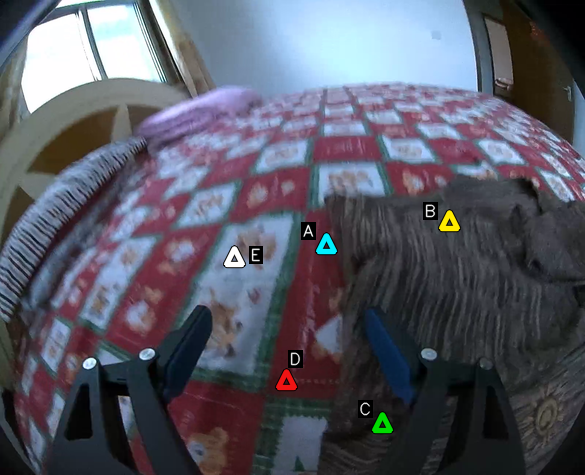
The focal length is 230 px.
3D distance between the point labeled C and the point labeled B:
7 in
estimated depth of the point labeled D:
5 in
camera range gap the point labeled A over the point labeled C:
4 in
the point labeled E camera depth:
8 in
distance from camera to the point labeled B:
7 in
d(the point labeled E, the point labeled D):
5 in
